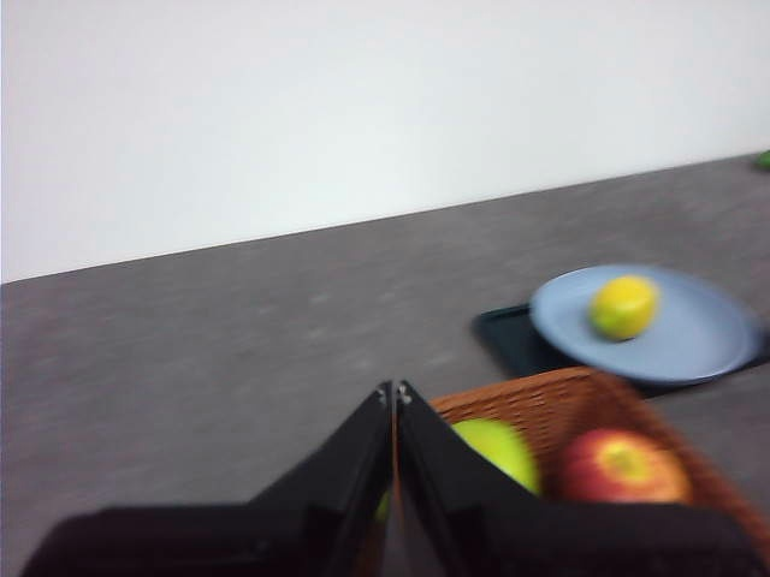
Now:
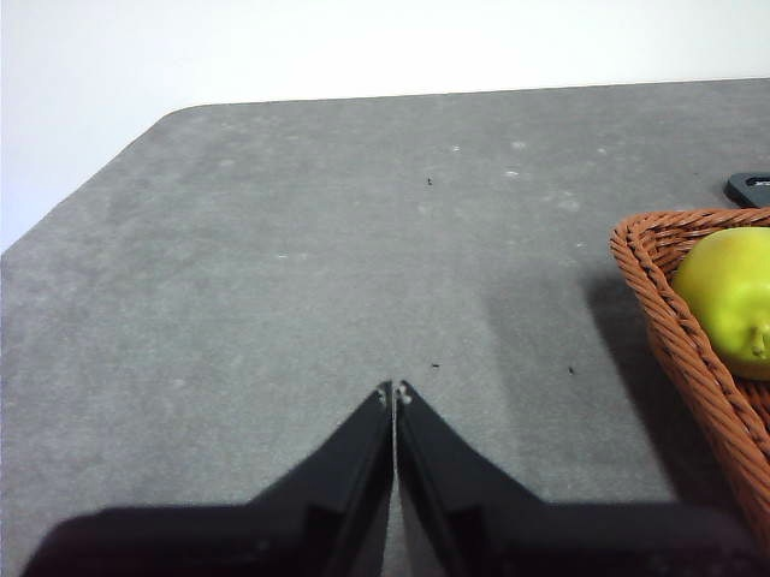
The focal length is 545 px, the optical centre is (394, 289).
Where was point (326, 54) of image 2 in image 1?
[134, 224]
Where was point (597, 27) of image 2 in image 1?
[372, 176]
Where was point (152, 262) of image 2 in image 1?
out of view
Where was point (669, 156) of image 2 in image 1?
[436, 298]
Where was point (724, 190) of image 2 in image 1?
[474, 330]
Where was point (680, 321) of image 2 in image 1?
hidden
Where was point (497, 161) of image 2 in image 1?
[303, 322]
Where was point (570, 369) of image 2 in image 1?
hidden
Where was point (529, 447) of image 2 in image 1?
out of view
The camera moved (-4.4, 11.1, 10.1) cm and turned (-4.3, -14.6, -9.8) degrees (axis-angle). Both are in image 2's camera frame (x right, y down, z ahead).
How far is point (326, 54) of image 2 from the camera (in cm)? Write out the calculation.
Same point in image 1: (134, 224)
Lens distortion: small
Corrected for the turn = (134, 224) rotated by (4.3, 14.6, 9.8) degrees = (303, 160)
Disparity in y = 160 − 54 = 106 px
Pixels from centre = 160 − 289 = -129 px
Depth = (focal length × move down − pixels from centre × move ahead) ÷ disparity = (545 × 11.1 − (-129) × 10.1) ÷ 106 = (6049.5 − (-1302.9)) ÷ 106 = 7352.4 ÷ 106 = 69.4 cm
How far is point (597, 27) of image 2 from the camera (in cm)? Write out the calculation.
Same point in image 1: (372, 176)
Lens distortion: small
Corrected for the turn = (372, 176) rotated by (4.3, 14.6, 9.8) degrees = (537, 139)
Disparity in y = 139 − 27 = 112 px
Pixels from centre = 139 − 289 = -150 px
Depth = (focal length × move down − pixels from centre × move ahead) ÷ disparity = (545 × 11.1 − (-150) × 10.1) ÷ 112 = (6049.5 − (-1515)) ÷ 112 = 7564.5 ÷ 112 = 67.5 cm
